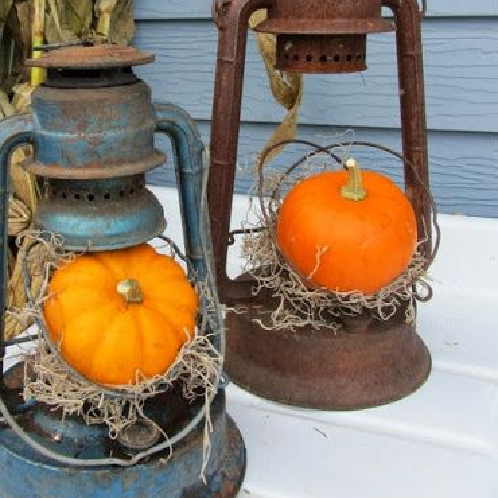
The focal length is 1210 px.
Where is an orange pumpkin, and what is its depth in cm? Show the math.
Position in the image: (120, 314)
Endpoints: (46, 323), (197, 303)
Size in the image = sqrt((197 - 46)^2 + (323 - 303)^2) = 152 px
True size ≈ 9.0 cm
Depth = focal length * true size / size in the image = 1210 * 9.0 / 152 = 71.6 cm
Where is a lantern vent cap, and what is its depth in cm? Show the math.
Position in the image: (90, 57)
Endpoints: (26, 61), (154, 55)
Size in the image = sqrt((154 - 26)^2 + (61 - 55)^2) = 128 px
True size ≈ 7.4 cm
Depth = focal length * true size / size in the image = 1210 * 7.4 / 128 = 70.0 cm
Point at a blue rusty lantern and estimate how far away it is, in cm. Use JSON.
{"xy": [94, 216], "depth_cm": 71.1}
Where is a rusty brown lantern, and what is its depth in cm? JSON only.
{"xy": [322, 41], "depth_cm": 83.2}
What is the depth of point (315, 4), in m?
0.814
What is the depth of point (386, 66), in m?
1.082
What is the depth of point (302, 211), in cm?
84.1
